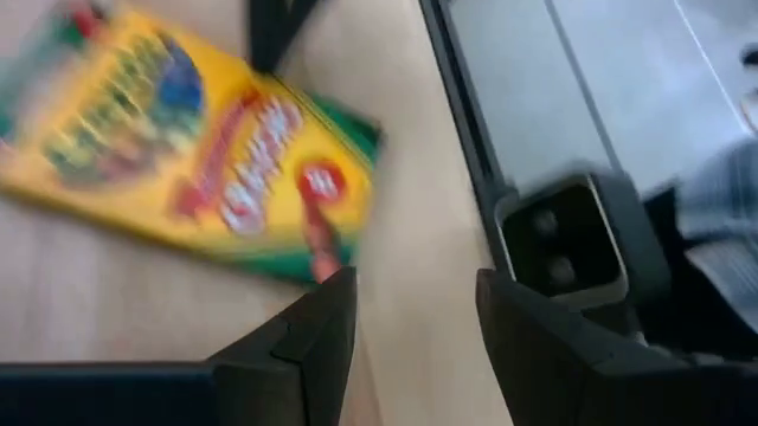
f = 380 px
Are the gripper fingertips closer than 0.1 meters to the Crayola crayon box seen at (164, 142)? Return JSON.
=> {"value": true}
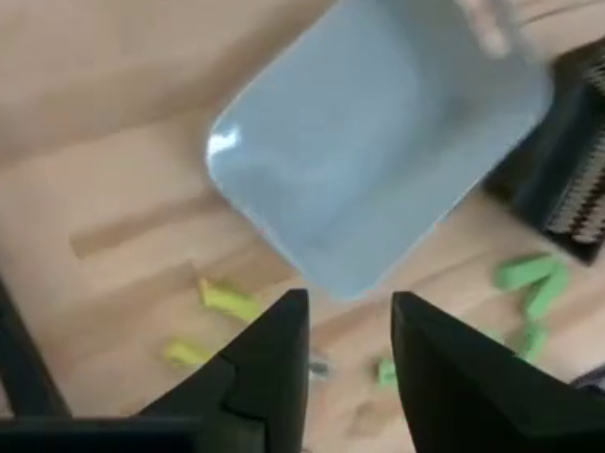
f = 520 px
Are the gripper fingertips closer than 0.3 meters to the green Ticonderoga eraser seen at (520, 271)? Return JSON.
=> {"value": false}
